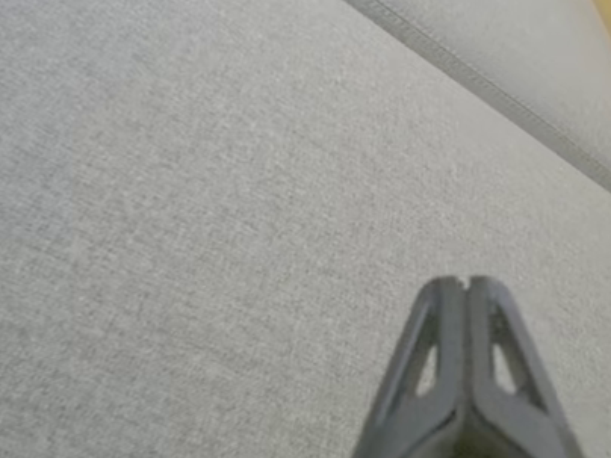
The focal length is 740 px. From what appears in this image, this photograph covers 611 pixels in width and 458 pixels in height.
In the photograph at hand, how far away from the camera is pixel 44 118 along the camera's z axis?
0.251 meters

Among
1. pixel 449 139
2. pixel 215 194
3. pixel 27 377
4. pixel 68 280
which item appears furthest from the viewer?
pixel 449 139

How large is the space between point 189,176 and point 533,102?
49.4 centimetres

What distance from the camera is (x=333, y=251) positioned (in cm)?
28.0

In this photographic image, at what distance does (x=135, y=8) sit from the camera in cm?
32.0

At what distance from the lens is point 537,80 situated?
27.10 inches

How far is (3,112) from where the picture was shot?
0.802ft

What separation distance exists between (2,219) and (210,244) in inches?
2.37

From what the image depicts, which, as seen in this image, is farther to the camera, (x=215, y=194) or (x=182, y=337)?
(x=215, y=194)

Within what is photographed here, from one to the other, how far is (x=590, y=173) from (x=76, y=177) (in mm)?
584

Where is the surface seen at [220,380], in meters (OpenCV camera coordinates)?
(-0.023, 0.043, 0.221)

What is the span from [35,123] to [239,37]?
0.127 m

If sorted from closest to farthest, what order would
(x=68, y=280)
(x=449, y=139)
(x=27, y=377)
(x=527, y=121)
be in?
(x=27, y=377) < (x=68, y=280) < (x=449, y=139) < (x=527, y=121)

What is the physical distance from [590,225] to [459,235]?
0.148 meters

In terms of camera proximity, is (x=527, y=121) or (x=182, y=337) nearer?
(x=182, y=337)

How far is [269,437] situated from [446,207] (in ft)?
0.540

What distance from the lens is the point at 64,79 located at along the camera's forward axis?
0.267m

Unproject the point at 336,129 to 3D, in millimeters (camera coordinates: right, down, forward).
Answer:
(15, -45, 340)

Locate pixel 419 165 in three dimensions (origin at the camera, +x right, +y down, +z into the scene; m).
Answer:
(0.055, -0.031, 0.358)

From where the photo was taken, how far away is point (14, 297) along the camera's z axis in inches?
8.15

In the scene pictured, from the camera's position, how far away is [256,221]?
268mm

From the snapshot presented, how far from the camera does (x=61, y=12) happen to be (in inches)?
11.45
